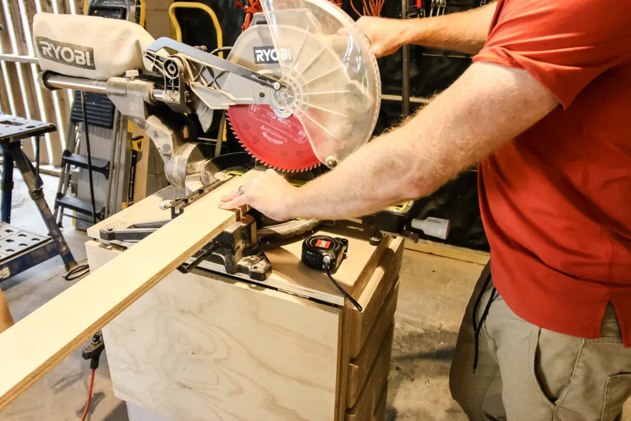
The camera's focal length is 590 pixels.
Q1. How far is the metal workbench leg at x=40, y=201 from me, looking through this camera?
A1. About 2048 millimeters from the camera.

